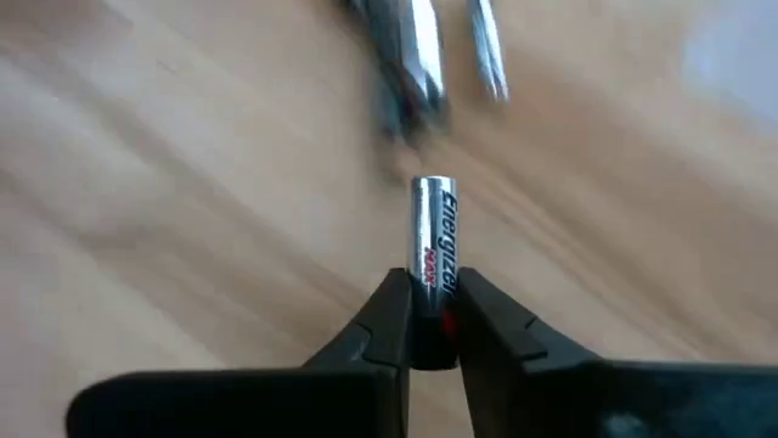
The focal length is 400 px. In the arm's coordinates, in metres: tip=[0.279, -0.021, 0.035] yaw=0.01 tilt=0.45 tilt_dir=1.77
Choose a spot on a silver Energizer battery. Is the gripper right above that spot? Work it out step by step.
Silver Energizer battery: pixel (433, 237)
Where the gripper would land: (434, 287)
Offset right in the picture ≈ -0.001 m
Offset up in the picture ≈ 0.013 m
Picture right, in the arm's axes = (cos(yaw), sin(yaw)) = (cos(0.01), sin(0.01)) = (1.000, 0.010)
Picture up, in the arm's axes = (-sin(yaw), cos(yaw)) = (-0.010, 1.000)
Move = offset right × picture right + offset up × picture up = -0.001 × (1.000, 0.010) + 0.013 × (-0.010, 1.000) = (-0.001, 0.013) m
Goal = tip + move = (0.279, -0.021) + (-0.001, 0.013) = (0.278, -0.008) m
Length of the move = √((-0.001)² + 0.013²) = 0.013 m
Lined up (within 0.02 m)? 0.013 < 0.02, so yes
